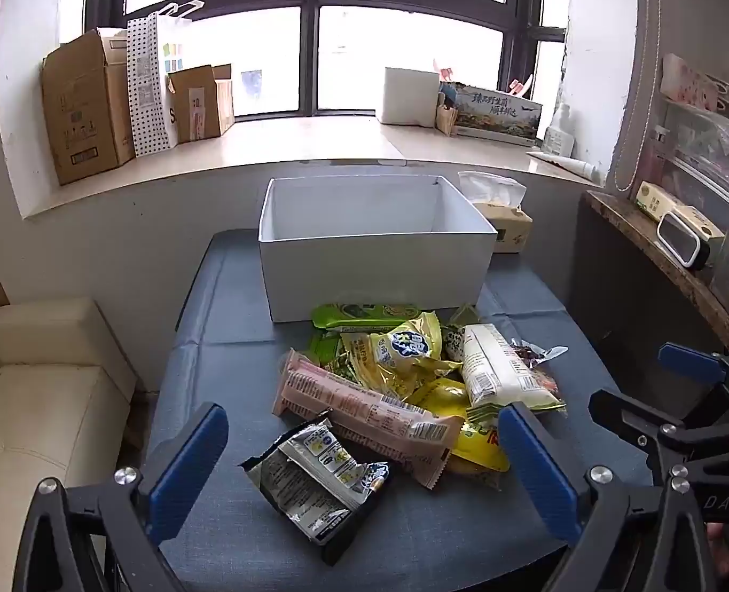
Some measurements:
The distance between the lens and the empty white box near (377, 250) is 14.5 inches.
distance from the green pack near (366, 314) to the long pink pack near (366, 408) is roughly 5.3 inches
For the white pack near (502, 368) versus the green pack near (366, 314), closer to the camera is the white pack.
